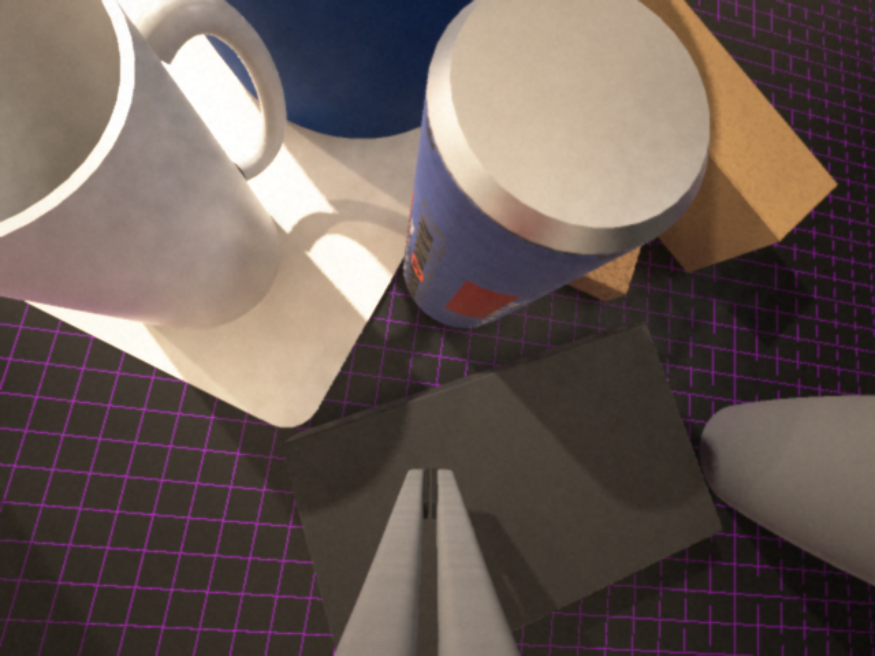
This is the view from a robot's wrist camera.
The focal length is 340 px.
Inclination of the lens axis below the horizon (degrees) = 79
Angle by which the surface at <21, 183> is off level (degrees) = 89
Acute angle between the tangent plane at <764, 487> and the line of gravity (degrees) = 7
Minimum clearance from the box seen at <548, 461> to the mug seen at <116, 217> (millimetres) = 64
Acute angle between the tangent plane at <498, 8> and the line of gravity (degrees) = 90
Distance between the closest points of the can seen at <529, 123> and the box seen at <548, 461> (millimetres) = 23
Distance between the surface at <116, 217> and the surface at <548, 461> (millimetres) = 169
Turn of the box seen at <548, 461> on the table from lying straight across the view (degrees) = 18
